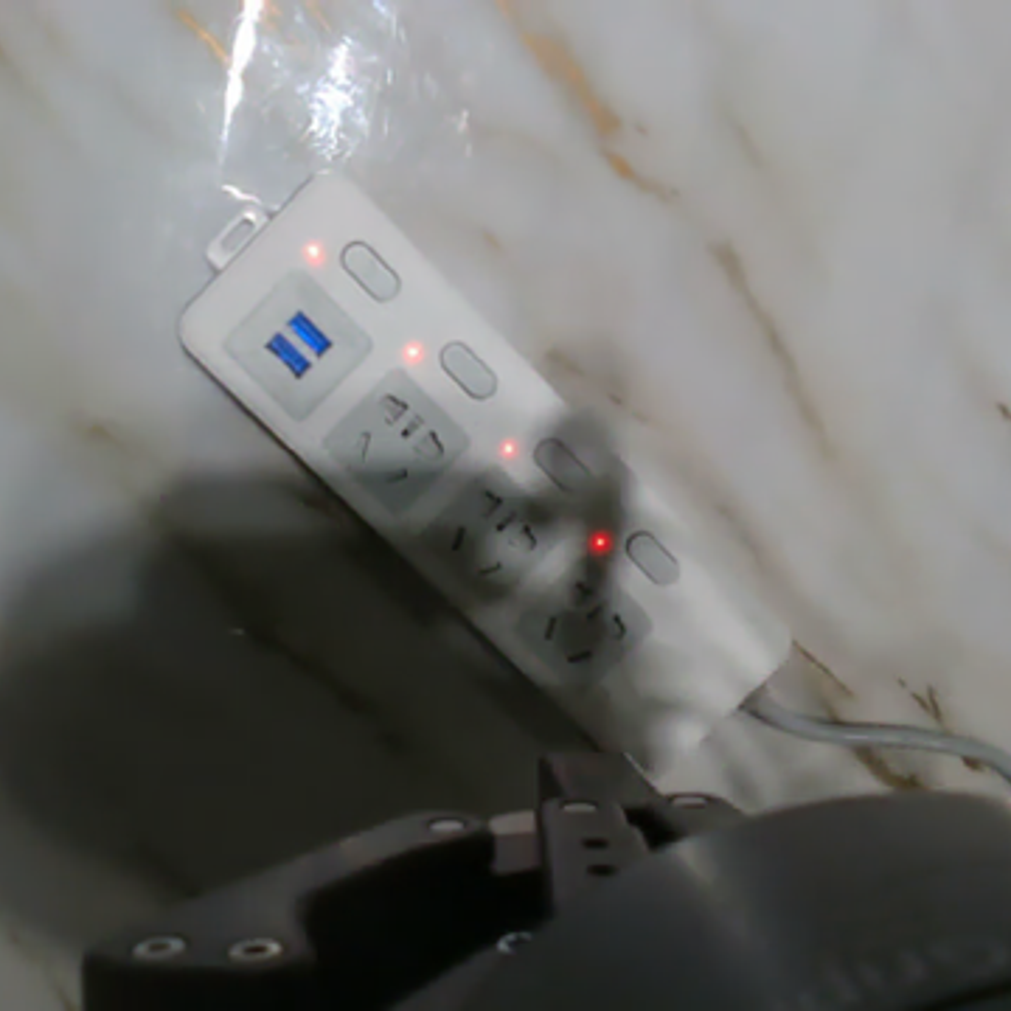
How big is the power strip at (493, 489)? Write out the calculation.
True size ≈ 22.4 cm
Edges: (228, 226), (723, 716)
Size in pixels = √((723 - 228)² + (716 - 226)²) = 697 px
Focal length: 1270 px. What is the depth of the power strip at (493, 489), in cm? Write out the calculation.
Depth = focal length × true size / size in pixels = 1270 × 22.4 / 697 = 40.8 cm
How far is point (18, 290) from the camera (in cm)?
39.8
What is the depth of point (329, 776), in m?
0.44
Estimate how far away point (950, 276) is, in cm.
42.3
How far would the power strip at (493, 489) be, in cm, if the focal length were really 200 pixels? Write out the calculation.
Depth = focal length × true size / size in pixels = 200 × 22.4 / 697 = 6.4 cm
